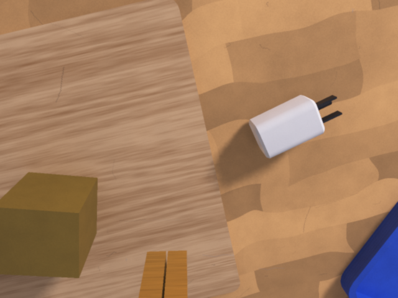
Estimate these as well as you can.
Need the closer of point <393, 150> and point <72, 77> to the camera. Tell me briefly.
Comparing point <393, 150> with point <72, 77>, the nearer to the camera is point <72, 77>.
Say the depth of the block near <48, 225>. A rough figure will do. Tell me briefly.
Seen from the camera, the block near <48, 225> lies at a depth of 20 centimeters.
Say the depth of the charger near <290, 124>. A rough figure will do. Tell me briefly.
The z-distance from the camera to the charger near <290, 124> is 22 centimeters.
